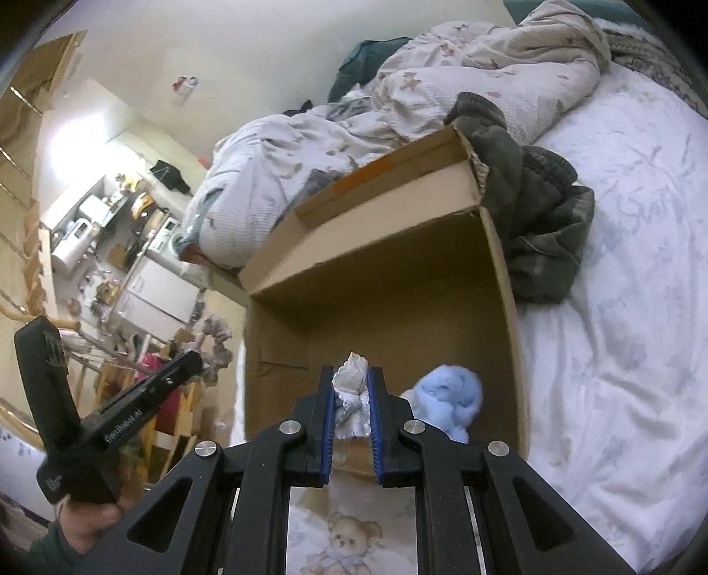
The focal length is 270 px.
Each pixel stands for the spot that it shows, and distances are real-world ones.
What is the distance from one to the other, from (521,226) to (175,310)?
2.887 m

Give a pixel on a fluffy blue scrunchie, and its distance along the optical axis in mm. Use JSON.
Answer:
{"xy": [447, 397], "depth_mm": 187}

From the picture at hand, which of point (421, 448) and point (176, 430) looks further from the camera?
point (176, 430)

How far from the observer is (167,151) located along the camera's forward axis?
2518mm

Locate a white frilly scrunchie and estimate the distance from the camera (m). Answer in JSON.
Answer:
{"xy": [351, 389], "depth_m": 0.122}

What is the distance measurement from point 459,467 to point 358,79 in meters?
1.460

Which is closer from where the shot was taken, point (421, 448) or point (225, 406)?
point (421, 448)

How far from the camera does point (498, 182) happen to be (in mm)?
209

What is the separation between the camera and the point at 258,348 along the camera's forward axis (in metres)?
0.321

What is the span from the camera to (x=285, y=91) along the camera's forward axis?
118.7cm

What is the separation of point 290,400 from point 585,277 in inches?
15.04

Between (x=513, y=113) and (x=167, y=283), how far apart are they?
2.983 metres

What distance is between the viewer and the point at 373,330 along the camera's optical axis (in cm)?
32.7

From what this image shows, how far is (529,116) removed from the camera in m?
0.285

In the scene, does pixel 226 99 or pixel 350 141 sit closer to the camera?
pixel 350 141

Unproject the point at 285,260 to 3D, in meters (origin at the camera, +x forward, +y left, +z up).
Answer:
(0.363, 0.091, 0.064)

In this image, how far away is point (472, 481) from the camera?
6.1cm

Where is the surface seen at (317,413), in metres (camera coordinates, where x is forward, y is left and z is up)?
(0.086, 0.011, -0.036)

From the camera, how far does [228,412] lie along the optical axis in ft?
4.392
